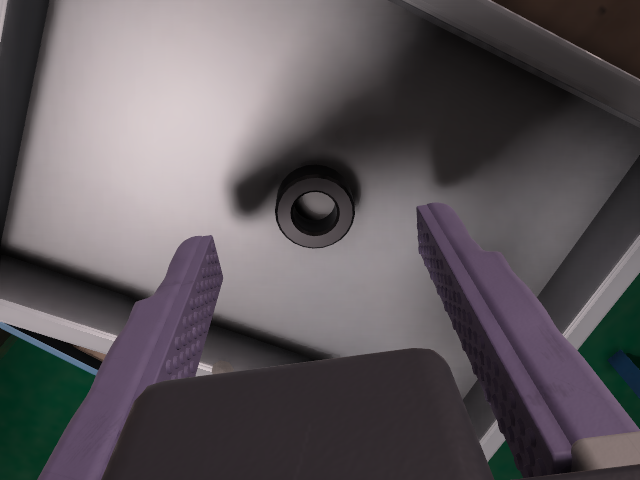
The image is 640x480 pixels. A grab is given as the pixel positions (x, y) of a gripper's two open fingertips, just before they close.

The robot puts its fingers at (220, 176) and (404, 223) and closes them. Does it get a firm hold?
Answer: Yes

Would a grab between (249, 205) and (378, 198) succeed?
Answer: Yes

